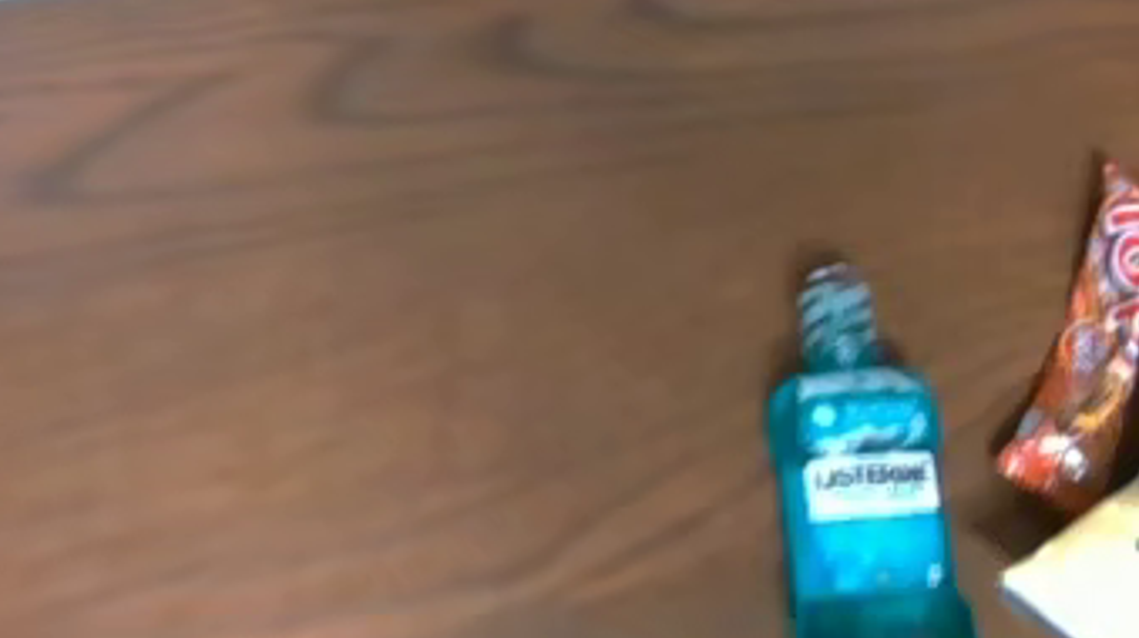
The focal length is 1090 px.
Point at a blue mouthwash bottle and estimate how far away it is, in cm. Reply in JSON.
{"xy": [885, 629], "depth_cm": 45.7}
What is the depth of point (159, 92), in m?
0.535
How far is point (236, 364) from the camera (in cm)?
50.2
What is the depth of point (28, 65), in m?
0.535
